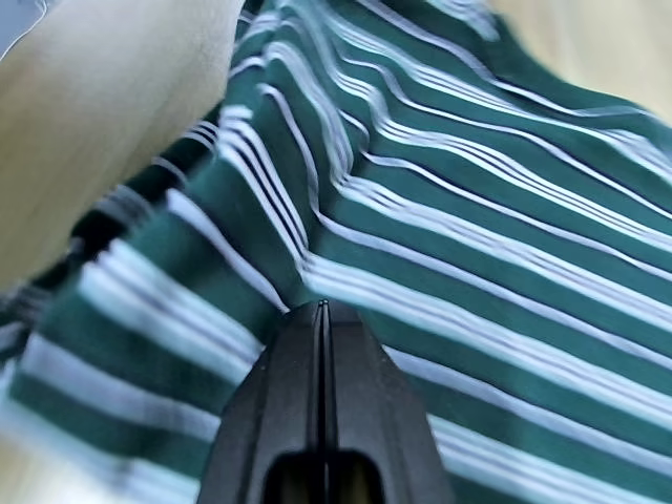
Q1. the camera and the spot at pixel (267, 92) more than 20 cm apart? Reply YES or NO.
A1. NO

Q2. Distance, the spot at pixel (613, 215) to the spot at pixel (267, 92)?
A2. 15.5 cm

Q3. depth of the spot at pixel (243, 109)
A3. 10.8 cm

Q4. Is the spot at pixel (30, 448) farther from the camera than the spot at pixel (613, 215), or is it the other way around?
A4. the spot at pixel (613, 215)

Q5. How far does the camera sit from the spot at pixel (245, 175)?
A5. 9.9 cm

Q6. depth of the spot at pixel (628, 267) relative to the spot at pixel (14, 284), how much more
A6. 4.2 cm

